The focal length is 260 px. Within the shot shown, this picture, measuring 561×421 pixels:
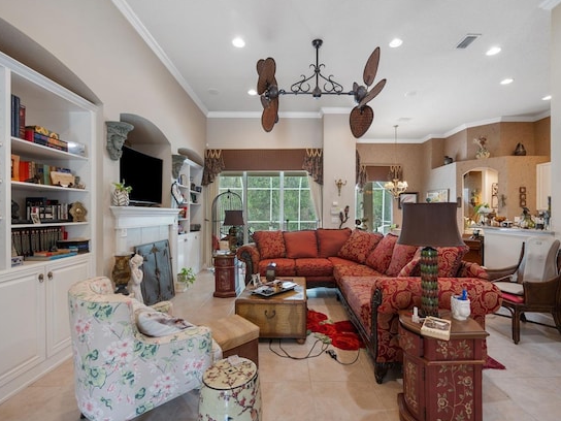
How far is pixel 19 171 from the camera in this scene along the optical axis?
83.1 inches

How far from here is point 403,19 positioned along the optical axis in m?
2.94

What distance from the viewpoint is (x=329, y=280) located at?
3.80 metres

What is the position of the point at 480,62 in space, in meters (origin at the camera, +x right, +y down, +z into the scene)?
(2.95, -2.18, 3.71)

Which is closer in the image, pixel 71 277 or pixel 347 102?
pixel 71 277

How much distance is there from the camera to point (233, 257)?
4030 millimetres

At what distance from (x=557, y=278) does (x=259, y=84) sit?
11.5 ft

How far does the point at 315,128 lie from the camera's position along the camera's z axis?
5.89 meters

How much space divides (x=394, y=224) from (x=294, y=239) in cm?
388

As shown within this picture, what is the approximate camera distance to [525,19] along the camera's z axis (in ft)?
9.43

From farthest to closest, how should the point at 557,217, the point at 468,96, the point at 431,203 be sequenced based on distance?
the point at 468,96, the point at 557,217, the point at 431,203

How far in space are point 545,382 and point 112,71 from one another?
4774 mm

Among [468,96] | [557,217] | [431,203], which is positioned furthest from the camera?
[468,96]

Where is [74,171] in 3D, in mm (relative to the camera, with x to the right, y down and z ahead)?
(-1984, -373, 2615)

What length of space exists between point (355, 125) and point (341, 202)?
2985mm

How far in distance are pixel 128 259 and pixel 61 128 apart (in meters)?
1.42

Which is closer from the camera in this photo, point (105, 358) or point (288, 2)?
point (105, 358)

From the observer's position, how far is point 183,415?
5.45 feet

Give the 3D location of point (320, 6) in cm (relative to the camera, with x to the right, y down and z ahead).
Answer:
(44, -219, 280)

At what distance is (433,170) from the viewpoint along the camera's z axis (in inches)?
276

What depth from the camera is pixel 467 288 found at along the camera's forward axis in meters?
1.77

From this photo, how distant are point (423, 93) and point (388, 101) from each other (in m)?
0.63

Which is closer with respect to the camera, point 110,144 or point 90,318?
point 90,318
